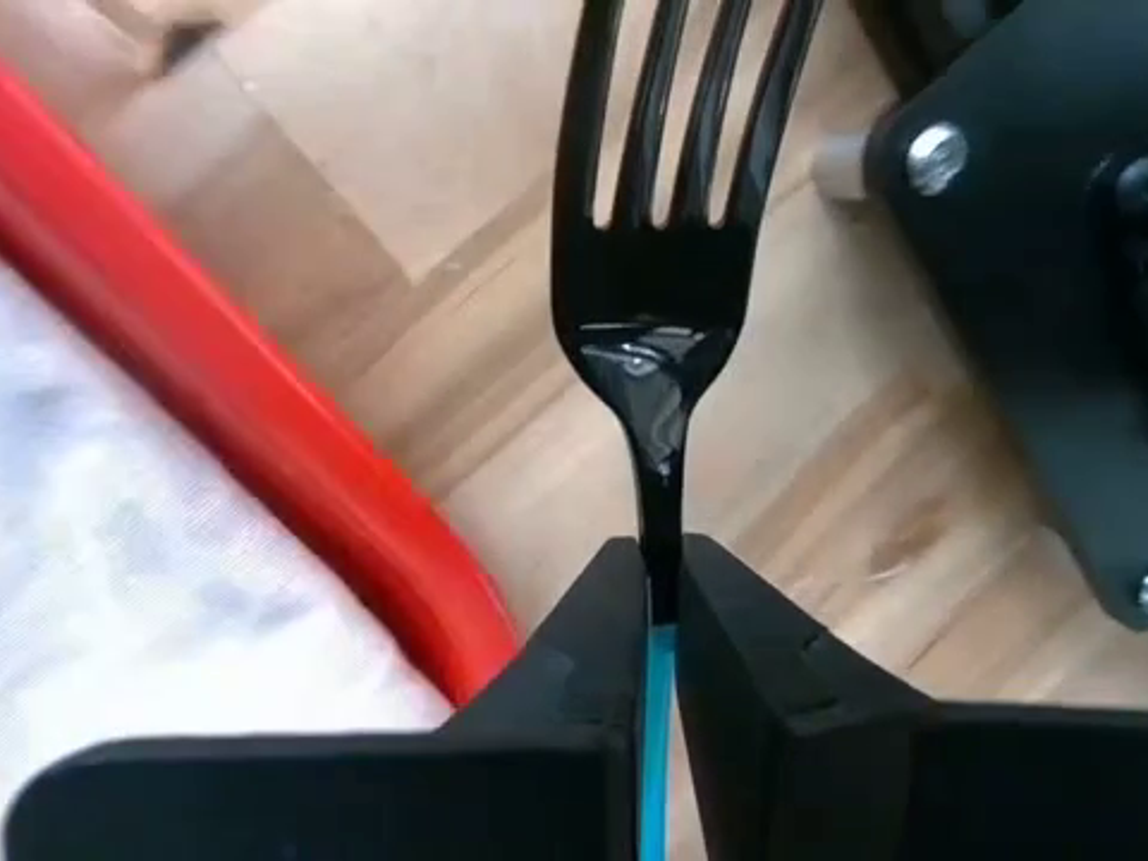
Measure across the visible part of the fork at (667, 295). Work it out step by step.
Physical size ~ 2.5 cm
Opposite edges: (550, 267), (745, 314)
Apparent size = sqrt((745 - 550)**2 + (314 - 267)**2) = 201 px
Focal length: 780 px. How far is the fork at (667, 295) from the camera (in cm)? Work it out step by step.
Depth = focal length * physical size / apparent size = 780 * 2.5 / 201 = 9.7 cm
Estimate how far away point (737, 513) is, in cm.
15.8
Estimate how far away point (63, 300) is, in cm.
10.8
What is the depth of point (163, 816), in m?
0.035
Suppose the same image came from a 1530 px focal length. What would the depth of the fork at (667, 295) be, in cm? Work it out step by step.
Depth = focal length * physical size / apparent size = 1530 * 2.5 / 201 = 19.0 cm
